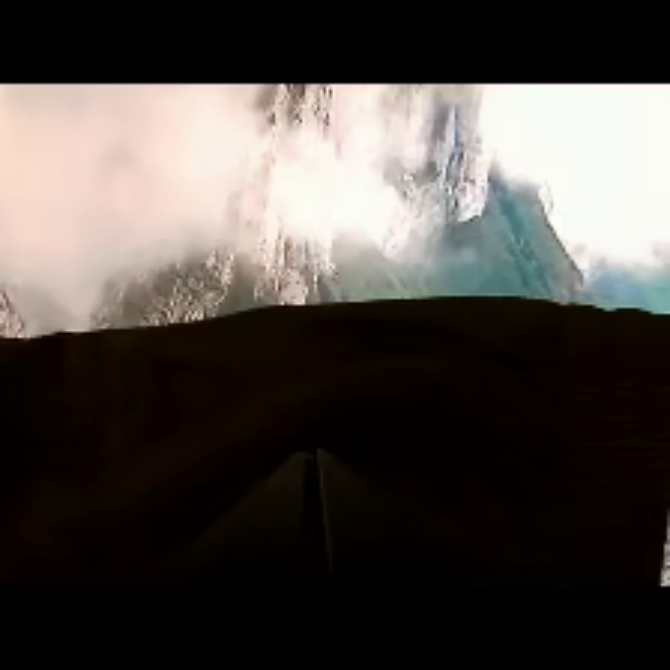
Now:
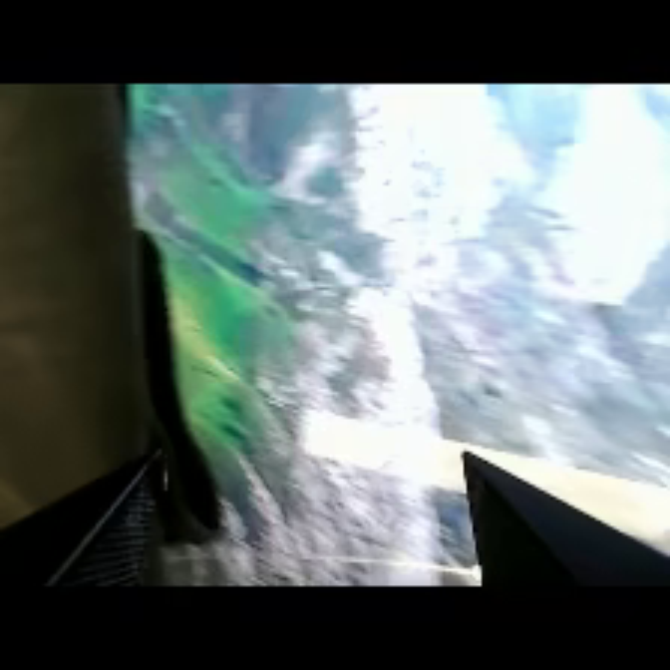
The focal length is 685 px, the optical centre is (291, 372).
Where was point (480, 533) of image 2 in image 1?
on the gripper
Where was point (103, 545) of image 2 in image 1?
on the gripper
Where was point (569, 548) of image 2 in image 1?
on the gripper
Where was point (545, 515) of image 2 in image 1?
on the gripper
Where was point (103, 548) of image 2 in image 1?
on the gripper
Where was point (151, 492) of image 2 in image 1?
on the gripper
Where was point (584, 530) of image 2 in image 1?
on the gripper
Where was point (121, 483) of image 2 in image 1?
on the gripper
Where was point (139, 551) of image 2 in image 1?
on the gripper
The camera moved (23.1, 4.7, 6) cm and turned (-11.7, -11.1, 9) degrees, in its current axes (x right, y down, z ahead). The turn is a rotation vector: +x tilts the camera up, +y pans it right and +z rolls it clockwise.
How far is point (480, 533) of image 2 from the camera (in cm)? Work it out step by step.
Match in image 1: it moves with the camera, so can't triangulate
Depth ≈ 15.4 cm
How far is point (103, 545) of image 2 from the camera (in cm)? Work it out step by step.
Match in image 1: it moves with the camera, so can't triangulate
Depth ≈ 13.0 cm
